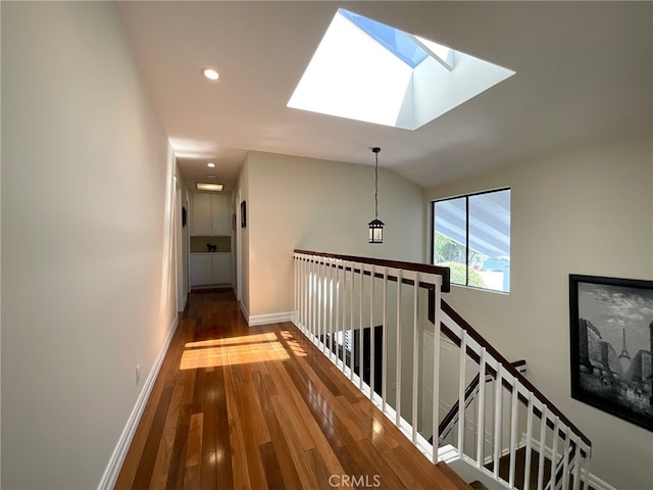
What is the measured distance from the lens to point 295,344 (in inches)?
120

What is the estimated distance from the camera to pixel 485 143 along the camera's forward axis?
3303 mm

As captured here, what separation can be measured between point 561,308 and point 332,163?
3510 millimetres

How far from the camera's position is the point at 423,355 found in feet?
16.5

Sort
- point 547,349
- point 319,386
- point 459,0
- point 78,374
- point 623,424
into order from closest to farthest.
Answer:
1. point 78,374
2. point 459,0
3. point 319,386
4. point 623,424
5. point 547,349

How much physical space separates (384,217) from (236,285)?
3.43 m

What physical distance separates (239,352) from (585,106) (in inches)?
155

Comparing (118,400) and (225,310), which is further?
(225,310)

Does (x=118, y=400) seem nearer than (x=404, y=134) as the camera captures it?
Yes

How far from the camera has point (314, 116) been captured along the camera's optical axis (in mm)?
2773

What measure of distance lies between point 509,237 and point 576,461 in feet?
8.38

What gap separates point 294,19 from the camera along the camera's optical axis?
5.17 feet

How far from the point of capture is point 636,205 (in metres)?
2.63

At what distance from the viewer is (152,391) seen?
2139mm

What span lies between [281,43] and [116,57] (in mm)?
932

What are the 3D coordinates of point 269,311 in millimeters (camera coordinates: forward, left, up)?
(3906, 806, -951)

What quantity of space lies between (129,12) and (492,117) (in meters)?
3.01

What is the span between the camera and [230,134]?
3.16 metres

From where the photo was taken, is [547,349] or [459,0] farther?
[547,349]

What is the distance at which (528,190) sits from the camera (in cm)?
353

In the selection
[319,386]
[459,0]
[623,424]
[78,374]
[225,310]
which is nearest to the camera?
[78,374]

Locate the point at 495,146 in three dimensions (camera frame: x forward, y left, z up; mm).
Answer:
(3332, -2050, 1196)

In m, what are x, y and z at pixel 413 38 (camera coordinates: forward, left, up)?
(2.28, -0.73, 1.72)
